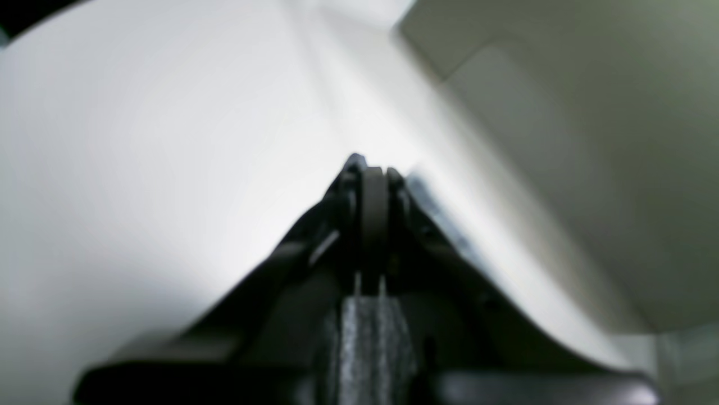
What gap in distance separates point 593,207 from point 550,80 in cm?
21.5

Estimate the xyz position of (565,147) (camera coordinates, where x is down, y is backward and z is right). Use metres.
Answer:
(-0.082, -0.431, 0.283)

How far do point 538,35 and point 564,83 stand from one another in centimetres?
6.9

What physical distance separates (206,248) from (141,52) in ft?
0.536

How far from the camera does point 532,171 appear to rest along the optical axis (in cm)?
47.6

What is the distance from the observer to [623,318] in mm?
512

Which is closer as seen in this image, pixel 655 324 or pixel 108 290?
pixel 108 290

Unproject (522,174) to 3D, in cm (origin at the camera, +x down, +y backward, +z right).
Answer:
(-5.0, -48.5, 25.0)

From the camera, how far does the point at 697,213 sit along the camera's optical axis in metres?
0.404

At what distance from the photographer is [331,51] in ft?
1.172

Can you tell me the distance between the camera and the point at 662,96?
1.126ft

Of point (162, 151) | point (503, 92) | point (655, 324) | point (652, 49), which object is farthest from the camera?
point (655, 324)

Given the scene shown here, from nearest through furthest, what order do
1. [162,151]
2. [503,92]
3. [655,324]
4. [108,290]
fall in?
[108,290] < [162,151] < [503,92] < [655,324]

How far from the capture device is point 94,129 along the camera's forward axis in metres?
0.197

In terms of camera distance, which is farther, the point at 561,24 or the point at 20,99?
the point at 561,24

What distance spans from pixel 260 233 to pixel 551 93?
39.8cm

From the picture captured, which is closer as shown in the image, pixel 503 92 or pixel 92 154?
pixel 92 154

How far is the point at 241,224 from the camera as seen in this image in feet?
0.741

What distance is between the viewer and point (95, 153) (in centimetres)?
19.2

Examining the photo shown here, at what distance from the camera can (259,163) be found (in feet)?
0.829

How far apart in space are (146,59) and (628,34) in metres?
0.468

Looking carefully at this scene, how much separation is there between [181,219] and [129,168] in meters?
0.046

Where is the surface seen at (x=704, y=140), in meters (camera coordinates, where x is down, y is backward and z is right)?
(-0.077, -0.350, 0.398)
